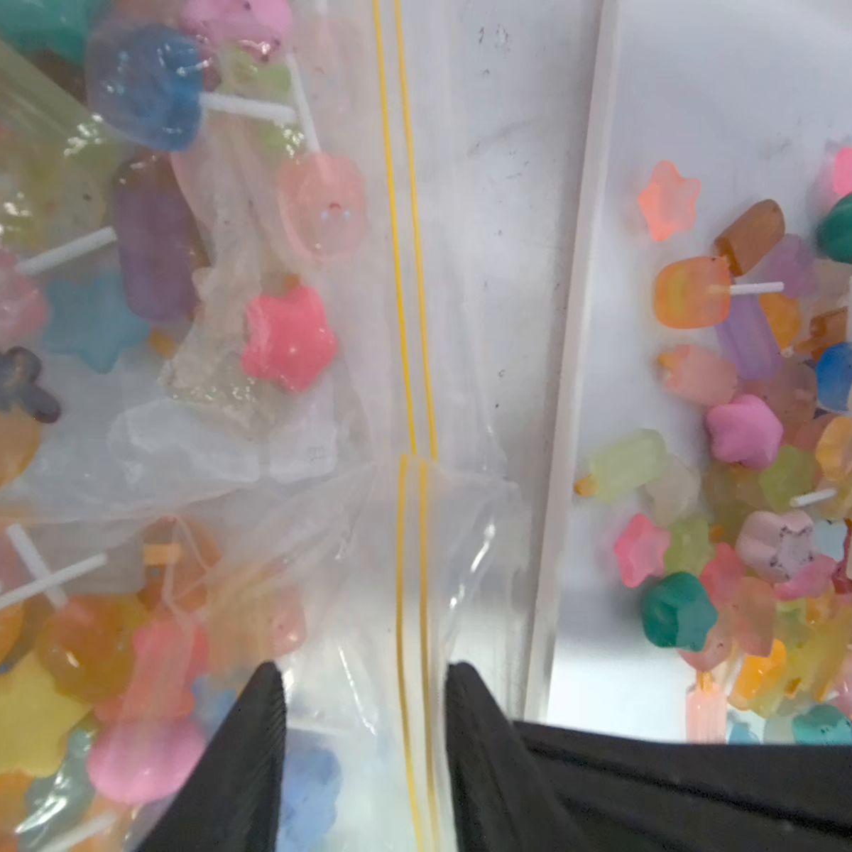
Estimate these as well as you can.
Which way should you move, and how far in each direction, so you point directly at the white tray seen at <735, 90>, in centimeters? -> Just 11.9cm to the right and 10.8cm up.
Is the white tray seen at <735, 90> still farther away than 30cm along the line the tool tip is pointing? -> nope
